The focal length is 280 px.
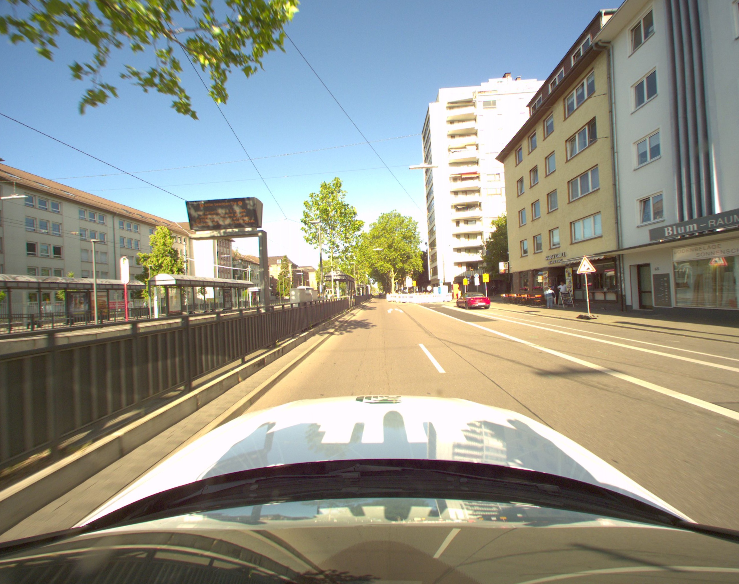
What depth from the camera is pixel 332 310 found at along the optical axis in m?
14.3

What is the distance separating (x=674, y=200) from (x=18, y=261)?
6248 centimetres

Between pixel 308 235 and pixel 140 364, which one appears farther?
pixel 308 235

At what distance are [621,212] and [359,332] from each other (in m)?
15.0

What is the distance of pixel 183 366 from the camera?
3.46 metres

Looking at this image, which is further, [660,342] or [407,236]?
[407,236]

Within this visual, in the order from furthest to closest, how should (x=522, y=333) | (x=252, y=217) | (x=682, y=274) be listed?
(x=682, y=274) > (x=522, y=333) > (x=252, y=217)

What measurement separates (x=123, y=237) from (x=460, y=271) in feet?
202

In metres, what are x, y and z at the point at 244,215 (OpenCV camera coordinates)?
(-3.05, -1.73, 6.49)

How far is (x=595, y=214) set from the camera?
16.3 metres

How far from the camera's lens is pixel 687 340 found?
7.63 m

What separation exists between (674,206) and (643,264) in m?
3.09

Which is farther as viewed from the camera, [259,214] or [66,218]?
[66,218]

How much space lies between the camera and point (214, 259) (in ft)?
221

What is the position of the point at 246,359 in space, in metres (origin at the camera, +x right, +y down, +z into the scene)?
(-2.36, 1.25, 5.08)

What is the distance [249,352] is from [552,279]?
73.7ft

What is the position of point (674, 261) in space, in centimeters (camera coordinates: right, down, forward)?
(1296, -124, 1195)

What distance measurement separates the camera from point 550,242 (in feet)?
67.8

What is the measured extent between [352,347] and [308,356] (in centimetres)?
147

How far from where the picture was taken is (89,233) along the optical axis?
43.9 m

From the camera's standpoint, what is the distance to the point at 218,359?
4.18 metres

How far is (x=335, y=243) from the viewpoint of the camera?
600 inches

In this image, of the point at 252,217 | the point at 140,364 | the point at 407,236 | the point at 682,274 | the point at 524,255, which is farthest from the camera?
the point at 407,236
